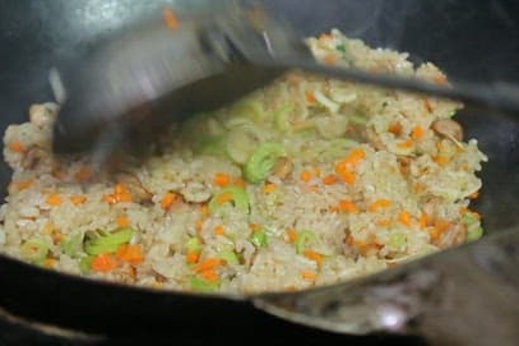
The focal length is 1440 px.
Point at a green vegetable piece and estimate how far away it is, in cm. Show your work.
Location: (106, 241)
Edge pixels: (84, 248), (131, 234)
Span in pixels = sqrt((131 - 84)^2 + (248 - 234)^2) = 49 px
True span: about 2.1 cm
Depth = focal length * true span / span in pixels = 1440 * 2.1 / 49 = 61.7 cm
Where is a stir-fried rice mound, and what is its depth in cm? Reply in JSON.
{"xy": [256, 187], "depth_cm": 64.0}
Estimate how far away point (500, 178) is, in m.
0.64
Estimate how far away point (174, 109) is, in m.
0.62
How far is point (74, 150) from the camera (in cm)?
62.9
